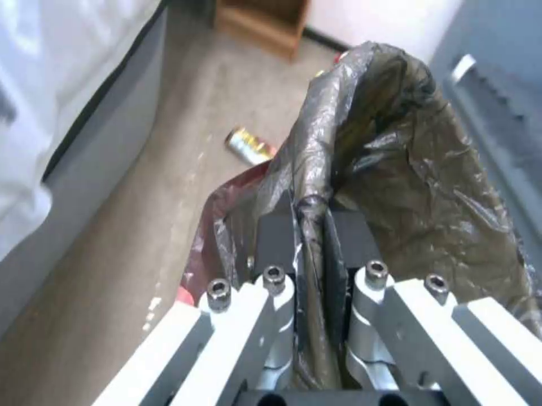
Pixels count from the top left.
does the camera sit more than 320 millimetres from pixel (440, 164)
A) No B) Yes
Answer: A
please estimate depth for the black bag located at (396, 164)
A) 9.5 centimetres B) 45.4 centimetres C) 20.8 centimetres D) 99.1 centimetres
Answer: C
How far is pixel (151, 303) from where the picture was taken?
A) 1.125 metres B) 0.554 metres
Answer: B
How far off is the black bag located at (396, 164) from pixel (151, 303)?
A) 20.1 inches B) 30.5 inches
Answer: A
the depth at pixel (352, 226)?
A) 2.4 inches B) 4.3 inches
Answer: B
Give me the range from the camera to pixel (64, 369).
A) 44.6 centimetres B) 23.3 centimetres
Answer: A
